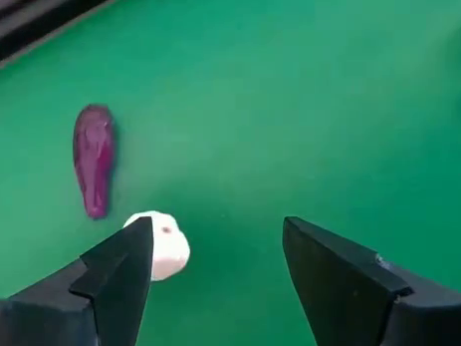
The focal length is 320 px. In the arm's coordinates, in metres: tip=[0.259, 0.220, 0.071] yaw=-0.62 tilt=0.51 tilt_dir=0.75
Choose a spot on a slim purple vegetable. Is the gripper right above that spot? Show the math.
Slim purple vegetable: pixel (93, 161)
Spot straight below the gripper: (193, 234)
Gap right in the picture ≈ -0.055 m
Gap up in the picture ≈ 0.037 m
Picture right, in the arm's axes = (cos(yaw), sin(yaw)) = (cos(-0.62), sin(-0.62)) = (0.814, -0.581)
Picture up, in the arm's axes = (-sin(yaw), cos(yaw)) = (0.581, 0.814)
Move = gap right × picture right + gap up × picture up = -0.055 × (0.814, -0.581) + 0.037 × (0.581, 0.814) = (-0.023, 0.062) m
Goal = tip + move = (0.259, 0.220) + (-0.023, 0.062) = (0.236, 0.282) m
Distance to move = √((-0.023)² + 0.062²) = 0.066 m
Lined up (within 0.02 m)? 0.066 ≥ 0.02, so no
